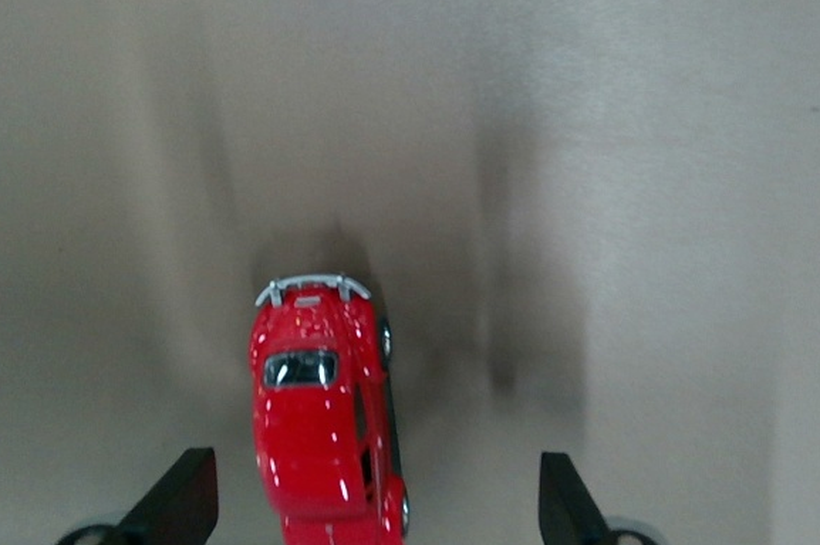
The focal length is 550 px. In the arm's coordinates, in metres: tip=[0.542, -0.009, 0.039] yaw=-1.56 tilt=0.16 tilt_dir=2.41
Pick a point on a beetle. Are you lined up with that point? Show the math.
Beetle: pixel (326, 425)
Going straight down, the gripper lands at: (402, 399)
Offset right in the picture ≈ -0.019 m
Offset up in the picture ≈ 0.009 m, ignoring height (the point only appears below the landing spot because of the viewpoint)
Picture right, in the arm's axes = (cos(yaw), sin(yaw)) = (cos(-1.56), sin(-1.56)) = (0.011, -1.000)
Picture up, in the arm's axes = (-sin(yaw), cos(yaw)) = (1.000, 0.011)
Move = offset right × picture right + offset up × picture up = -0.019 × (0.011, -1.000) + 0.009 × (1.000, 0.011) = (0.009, 0.019) m
New position = tip + move = (0.542, -0.009) + (0.009, 0.019) = (0.551, 0.010) m
Distance to move = √(0.009² + 0.019²) = 0.021 m
Lined up (within 0.02 m)? 0.021 ≥ 0.02, so no
